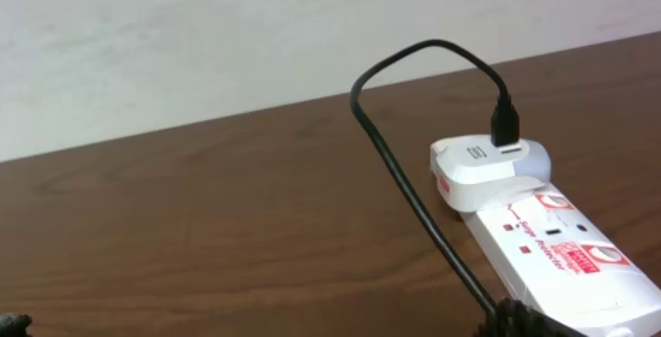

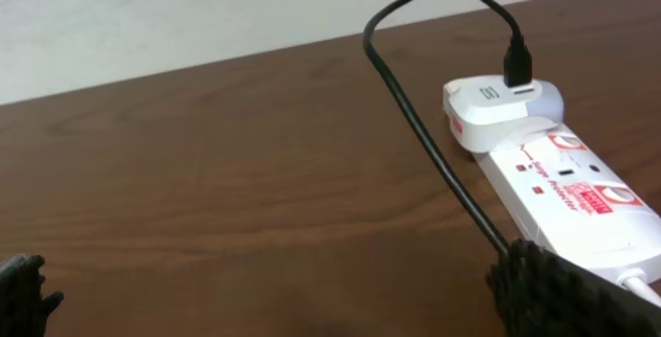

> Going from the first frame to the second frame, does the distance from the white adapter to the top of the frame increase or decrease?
Decrease.
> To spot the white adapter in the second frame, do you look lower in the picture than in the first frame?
No.
